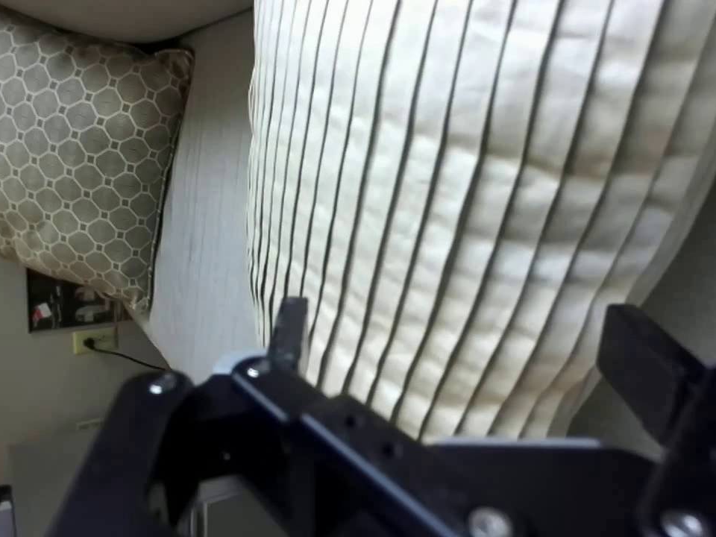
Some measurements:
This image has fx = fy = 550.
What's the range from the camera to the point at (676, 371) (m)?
0.126
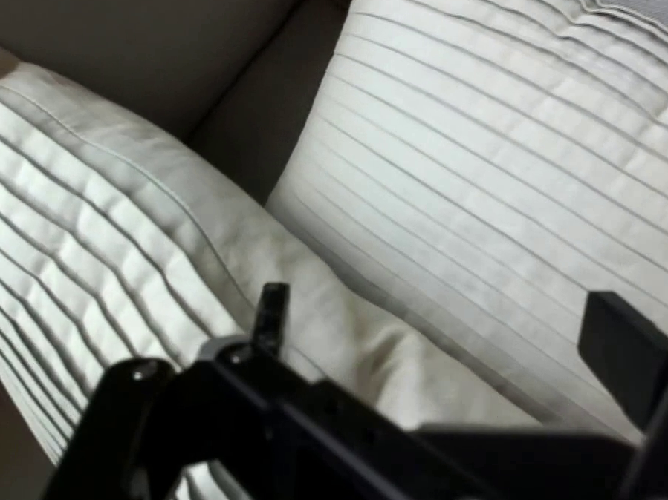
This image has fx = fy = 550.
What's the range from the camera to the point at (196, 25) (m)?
0.395
